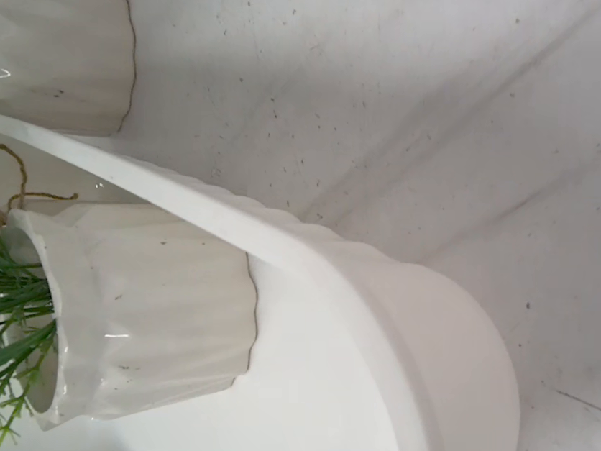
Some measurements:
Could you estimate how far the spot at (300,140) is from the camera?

8.3 inches

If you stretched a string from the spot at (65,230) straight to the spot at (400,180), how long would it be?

5.1 inches

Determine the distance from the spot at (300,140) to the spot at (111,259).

3.4 inches

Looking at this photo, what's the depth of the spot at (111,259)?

8.2 inches

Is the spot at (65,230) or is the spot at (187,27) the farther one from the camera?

the spot at (187,27)

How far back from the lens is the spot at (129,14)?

12.8 inches

